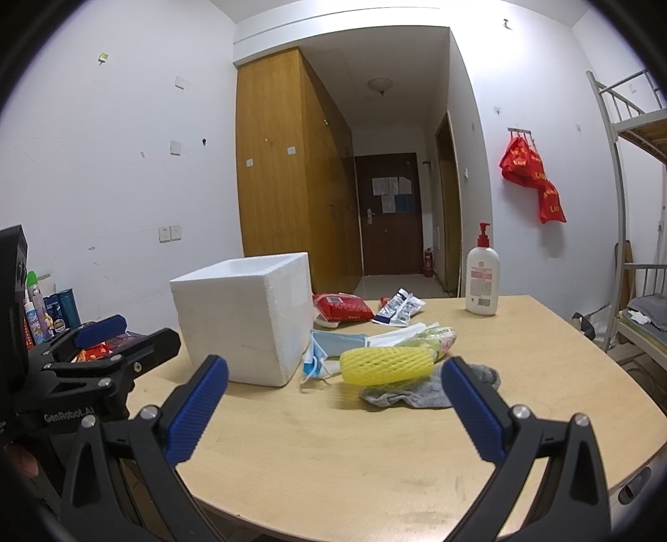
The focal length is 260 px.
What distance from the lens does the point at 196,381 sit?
8.5 centimetres

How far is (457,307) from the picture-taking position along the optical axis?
564mm

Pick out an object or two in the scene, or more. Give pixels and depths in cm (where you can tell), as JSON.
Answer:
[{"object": "yellow foam-net sleeve", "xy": [385, 365]}, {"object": "blue-white sachet", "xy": [397, 311], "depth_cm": 53.8}, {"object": "grey knit sock", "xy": [421, 392], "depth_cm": 27.6}, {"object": "red wipes pack", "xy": [342, 308], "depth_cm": 51.4}]

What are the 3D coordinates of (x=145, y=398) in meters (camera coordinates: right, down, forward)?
(-0.290, 0.177, 0.284)

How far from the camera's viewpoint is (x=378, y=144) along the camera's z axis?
150.40 inches

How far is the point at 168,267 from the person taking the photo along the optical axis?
1213 millimetres

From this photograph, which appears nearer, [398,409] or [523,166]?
[398,409]

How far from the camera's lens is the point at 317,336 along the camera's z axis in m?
0.399

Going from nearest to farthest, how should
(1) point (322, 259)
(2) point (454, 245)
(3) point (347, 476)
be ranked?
(3) point (347, 476), (1) point (322, 259), (2) point (454, 245)

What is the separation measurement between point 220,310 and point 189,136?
5.197 ft

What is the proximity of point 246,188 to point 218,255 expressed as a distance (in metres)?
0.604

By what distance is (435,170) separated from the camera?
10.311 ft

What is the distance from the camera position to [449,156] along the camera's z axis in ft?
8.338

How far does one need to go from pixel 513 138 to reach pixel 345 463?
1966 millimetres

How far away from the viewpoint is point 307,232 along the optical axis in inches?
72.16

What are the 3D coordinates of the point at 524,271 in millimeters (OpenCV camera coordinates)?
(1321, -84, 1415)

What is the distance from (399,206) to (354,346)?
4.008 metres

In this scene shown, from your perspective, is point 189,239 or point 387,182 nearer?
point 189,239
